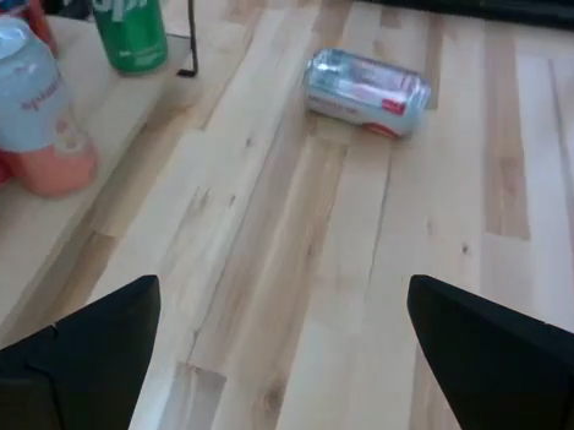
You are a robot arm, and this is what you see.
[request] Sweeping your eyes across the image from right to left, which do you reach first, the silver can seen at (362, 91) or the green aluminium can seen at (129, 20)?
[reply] the silver can
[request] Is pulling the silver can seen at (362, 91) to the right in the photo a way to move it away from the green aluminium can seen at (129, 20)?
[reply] yes
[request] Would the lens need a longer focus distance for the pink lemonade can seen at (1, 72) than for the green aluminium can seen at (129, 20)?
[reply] no
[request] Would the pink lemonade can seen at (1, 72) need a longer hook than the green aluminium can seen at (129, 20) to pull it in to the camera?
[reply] no
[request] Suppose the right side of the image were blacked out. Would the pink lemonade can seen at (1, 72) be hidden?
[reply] no
